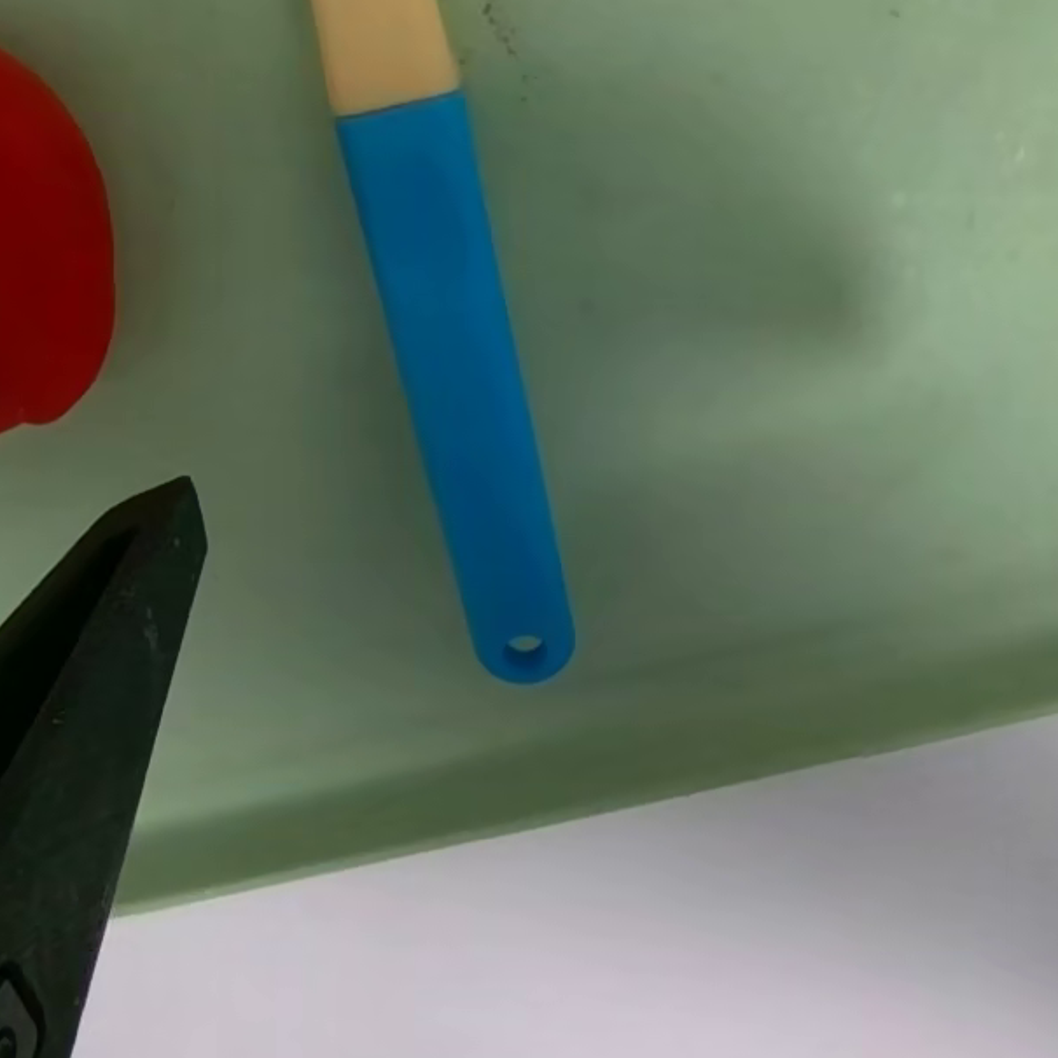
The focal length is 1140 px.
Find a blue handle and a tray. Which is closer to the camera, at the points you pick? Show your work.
Blue handle: pixel (406, 147), depth ~ 12.2 cm
Tray: pixel (988, 226), depth ~ 14.4 cm
Depths: 12.2 < 14.4
Answer: blue handle
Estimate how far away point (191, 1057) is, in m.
0.239
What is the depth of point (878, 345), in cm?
15.3
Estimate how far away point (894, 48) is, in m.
0.132
